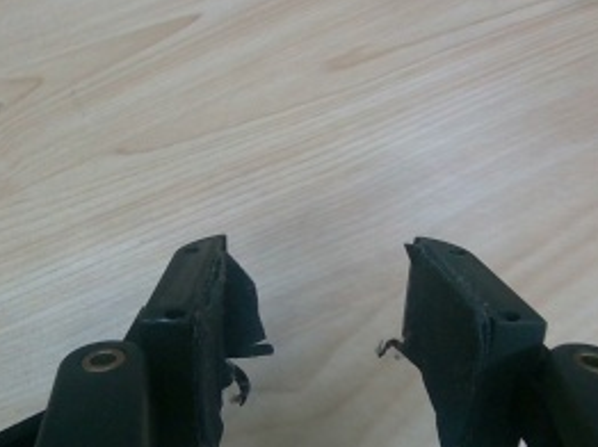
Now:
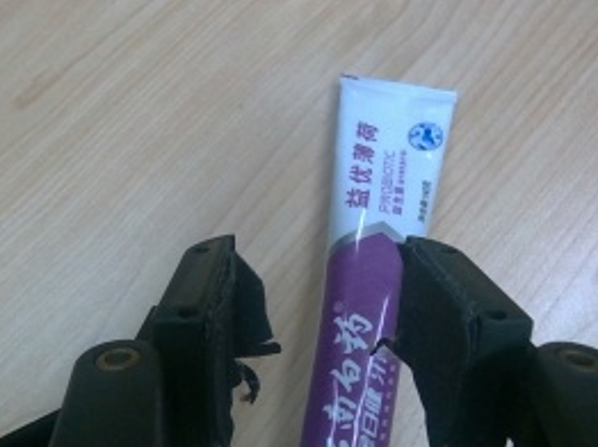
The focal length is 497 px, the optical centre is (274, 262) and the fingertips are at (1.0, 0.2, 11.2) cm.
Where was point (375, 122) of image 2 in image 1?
out of view
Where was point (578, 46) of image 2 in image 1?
out of view
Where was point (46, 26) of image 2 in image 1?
[377, 9]
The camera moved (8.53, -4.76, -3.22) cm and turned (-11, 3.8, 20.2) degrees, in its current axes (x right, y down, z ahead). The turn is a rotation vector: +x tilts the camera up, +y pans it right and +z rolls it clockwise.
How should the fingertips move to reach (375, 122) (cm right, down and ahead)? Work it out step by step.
Same point in image 1: out of view, so can't triangulate
Depth by eye ~ 18.9 cm
Right of the camera = (x - centre x) * depth / focal length = (375 - 274) * 18.9 / 497 = 3.8 cm
Down from the camera = (y - centre y) * depth / focal length = (122 - 262) * 18.9 / 497 = -5.3 cm
From the fingertips = (right, down, depth) - fingertips = (3.8, -5.3, 18.9) - (1.0, 0.2, 11.2) = (2.8, -5.5, 7.7) cm
If I closed now, would that point be between the fingertips? no
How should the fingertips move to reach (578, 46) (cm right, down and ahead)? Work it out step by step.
Same point in image 1: out of view, so can't triangulate
Depth by eye ~ 19.8 cm
Right of the camera ~ 12.3 cm
Down from the camera ~ -8.7 cm
From the fingertips = (right, down, depth) - fingertips = (12.3, -8.7, 19.8) - (1.0, 0.2, 11.2) = (11.3, -8.9, 8.6) cm
If I closed now, would that point be between the fingertips? no
